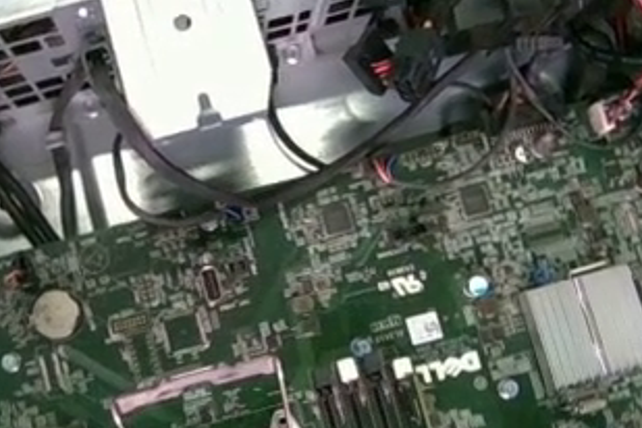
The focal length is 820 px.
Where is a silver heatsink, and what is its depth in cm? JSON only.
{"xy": [589, 321], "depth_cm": 33.2}
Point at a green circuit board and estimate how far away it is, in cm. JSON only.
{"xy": [362, 316], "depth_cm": 34.1}
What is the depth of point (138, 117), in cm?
26.7
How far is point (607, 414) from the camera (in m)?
0.334
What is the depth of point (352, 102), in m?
0.364
